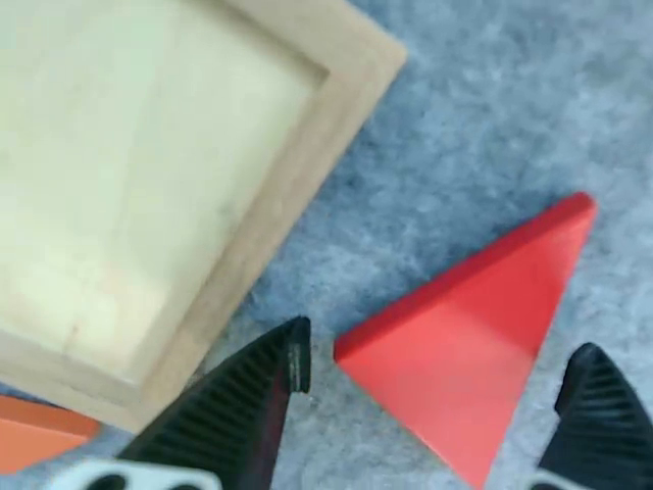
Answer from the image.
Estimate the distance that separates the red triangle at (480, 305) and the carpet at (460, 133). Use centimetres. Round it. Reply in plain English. Just about 4 centimeters.
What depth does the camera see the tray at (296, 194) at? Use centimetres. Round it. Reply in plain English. I'd estimate 9 centimeters.
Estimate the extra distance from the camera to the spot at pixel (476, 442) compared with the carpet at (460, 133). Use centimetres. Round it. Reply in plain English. by 4 centimeters
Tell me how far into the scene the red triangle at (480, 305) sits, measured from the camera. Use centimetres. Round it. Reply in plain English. Somewhere near 11 centimeters.
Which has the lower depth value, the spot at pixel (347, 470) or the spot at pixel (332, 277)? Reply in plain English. Looks like the spot at pixel (332, 277).
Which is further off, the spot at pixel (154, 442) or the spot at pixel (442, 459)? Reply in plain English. The spot at pixel (442, 459) is further away.
